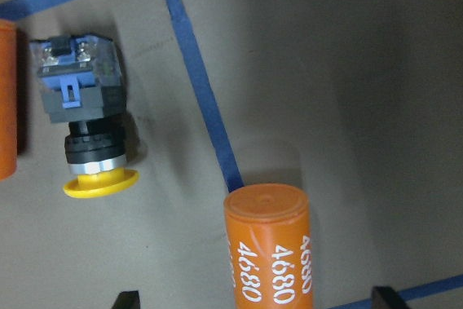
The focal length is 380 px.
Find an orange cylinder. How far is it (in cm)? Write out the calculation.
Position in the image: (266, 217)
Edge pixels: (231, 268), (310, 262)
Span in the image = √((310 − 231)² + (268 − 262)²) = 79 px
Physical span ≈ 4.2 cm
Depth = focal length × physical span / span in the image = 380 × 4.2 / 79 = 20.2 cm
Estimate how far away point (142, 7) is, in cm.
19.9
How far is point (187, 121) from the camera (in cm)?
21.7
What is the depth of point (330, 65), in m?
0.207
